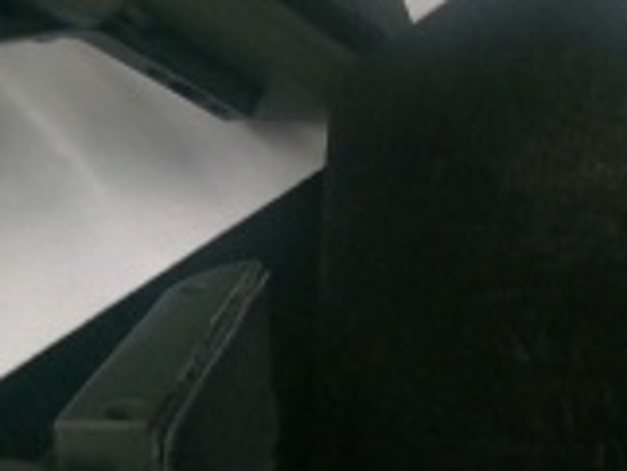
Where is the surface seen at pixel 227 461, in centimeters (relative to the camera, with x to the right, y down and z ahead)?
(-0.7, 2.0, 7.5)

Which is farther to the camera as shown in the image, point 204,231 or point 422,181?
point 204,231

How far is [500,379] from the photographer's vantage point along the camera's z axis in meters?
0.083

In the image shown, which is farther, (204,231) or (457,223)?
(204,231)

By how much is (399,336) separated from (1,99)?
0.337ft

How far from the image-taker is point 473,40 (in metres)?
0.099

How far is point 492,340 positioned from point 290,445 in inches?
0.91

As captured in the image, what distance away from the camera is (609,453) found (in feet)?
0.259

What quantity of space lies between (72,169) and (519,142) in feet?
0.280

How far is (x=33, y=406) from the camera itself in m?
0.106

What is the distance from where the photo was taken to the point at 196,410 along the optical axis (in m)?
0.071

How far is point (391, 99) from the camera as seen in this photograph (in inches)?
3.83

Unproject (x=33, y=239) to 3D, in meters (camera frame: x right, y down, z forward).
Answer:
(-0.044, 0.001, 0.146)

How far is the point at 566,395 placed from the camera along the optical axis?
81mm

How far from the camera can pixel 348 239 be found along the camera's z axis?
0.091 m

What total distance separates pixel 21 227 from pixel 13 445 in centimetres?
5.1

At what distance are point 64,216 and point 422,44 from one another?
0.074 meters

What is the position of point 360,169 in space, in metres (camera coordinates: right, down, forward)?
(0.005, -0.007, 0.094)

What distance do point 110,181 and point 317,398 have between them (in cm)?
7.6

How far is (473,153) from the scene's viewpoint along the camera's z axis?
93 millimetres
